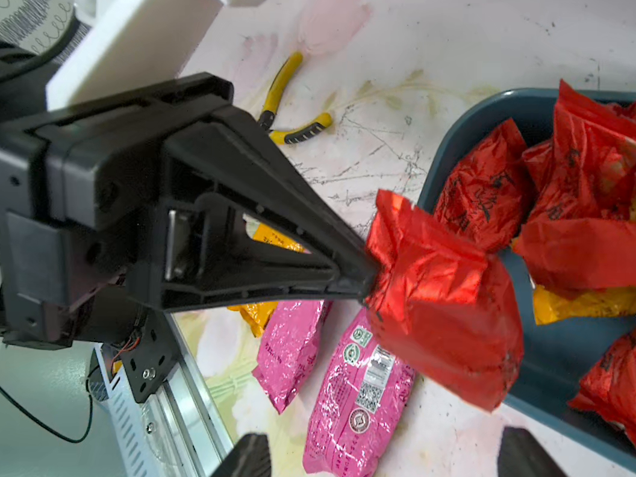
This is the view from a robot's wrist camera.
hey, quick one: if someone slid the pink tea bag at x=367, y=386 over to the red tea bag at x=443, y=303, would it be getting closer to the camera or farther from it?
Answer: closer
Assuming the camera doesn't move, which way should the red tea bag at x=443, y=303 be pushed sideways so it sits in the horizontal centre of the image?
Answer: left
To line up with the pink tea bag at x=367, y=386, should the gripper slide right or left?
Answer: left
